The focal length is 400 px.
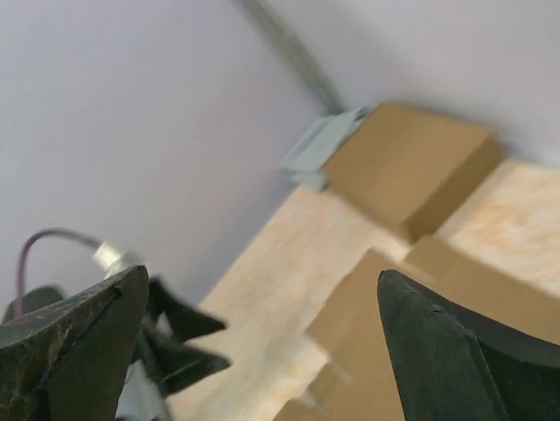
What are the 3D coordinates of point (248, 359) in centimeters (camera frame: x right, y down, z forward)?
(-5.6, 26.5, 70.3)

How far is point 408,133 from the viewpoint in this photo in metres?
0.68

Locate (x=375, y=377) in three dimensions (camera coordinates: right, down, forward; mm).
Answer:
(129, 225, 536)

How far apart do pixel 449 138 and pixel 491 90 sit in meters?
0.08

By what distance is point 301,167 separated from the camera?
880 mm

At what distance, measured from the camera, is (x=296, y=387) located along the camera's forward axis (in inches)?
23.89

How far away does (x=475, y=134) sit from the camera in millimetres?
588

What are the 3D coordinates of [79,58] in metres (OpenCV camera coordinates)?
(-0.365, -0.277, 0.727)

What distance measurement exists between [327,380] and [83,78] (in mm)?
674

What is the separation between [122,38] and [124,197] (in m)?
0.31

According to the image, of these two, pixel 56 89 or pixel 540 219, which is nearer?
pixel 540 219

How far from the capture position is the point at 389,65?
0.70 meters

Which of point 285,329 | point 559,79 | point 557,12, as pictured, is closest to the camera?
point 557,12

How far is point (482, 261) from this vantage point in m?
0.54

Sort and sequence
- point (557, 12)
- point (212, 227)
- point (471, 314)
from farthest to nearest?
point (212, 227), point (557, 12), point (471, 314)

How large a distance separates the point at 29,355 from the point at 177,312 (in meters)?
0.49

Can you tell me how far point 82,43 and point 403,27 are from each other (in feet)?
1.81

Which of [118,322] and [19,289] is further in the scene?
[19,289]

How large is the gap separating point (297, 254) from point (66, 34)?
577 millimetres

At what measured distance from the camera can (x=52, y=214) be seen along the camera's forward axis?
0.78 metres

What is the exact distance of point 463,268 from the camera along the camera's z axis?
0.55m

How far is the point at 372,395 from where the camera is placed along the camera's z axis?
524 millimetres

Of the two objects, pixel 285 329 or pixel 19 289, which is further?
pixel 19 289
